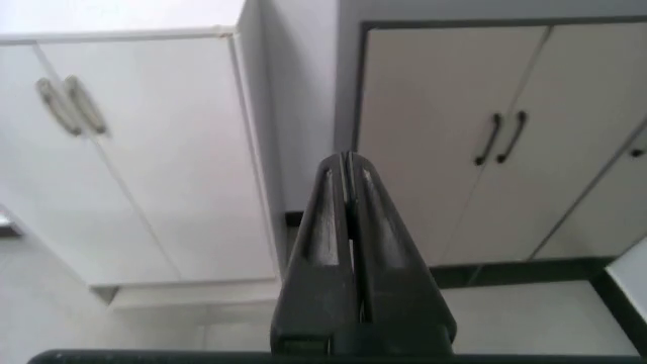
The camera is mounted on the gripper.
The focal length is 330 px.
the point at (605, 345) range from camera (m): 1.02
